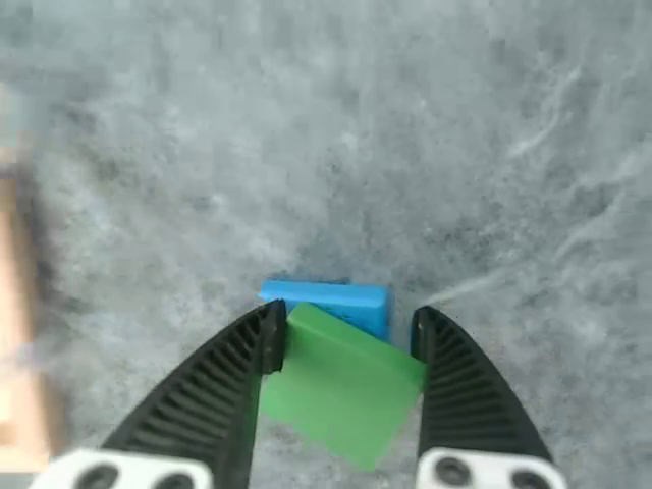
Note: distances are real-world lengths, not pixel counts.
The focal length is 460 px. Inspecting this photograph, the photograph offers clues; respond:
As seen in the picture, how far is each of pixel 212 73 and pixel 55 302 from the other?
0.078 m

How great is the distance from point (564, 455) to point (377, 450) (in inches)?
2.76

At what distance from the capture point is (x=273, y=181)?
0.393 feet

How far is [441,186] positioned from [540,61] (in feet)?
0.120

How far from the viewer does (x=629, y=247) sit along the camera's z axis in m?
0.124

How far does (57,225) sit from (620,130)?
5.78 inches

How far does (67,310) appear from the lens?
0.130 metres

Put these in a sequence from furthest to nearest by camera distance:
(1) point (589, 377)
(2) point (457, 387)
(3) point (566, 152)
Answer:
(1) point (589, 377) > (3) point (566, 152) > (2) point (457, 387)

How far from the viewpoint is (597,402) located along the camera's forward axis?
0.462 ft

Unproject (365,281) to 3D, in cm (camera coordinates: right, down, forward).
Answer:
(0.8, 1.0, 12.9)

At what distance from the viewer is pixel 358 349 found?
0.111m

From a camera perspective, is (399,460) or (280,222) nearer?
(280,222)

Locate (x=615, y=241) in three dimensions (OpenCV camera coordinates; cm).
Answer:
(7.5, -0.1, 12.3)

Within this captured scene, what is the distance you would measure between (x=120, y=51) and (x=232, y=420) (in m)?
0.087

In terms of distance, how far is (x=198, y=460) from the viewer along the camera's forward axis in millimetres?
77

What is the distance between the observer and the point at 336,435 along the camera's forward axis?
12.0cm

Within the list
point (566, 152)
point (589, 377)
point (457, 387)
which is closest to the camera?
point (457, 387)

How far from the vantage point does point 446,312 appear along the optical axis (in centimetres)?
13.1

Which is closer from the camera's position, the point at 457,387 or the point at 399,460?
the point at 457,387

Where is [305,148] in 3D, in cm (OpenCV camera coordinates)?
(-0.8, -2.5, 11.7)

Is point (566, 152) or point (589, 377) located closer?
point (566, 152)

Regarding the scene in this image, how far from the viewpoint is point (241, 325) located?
110mm
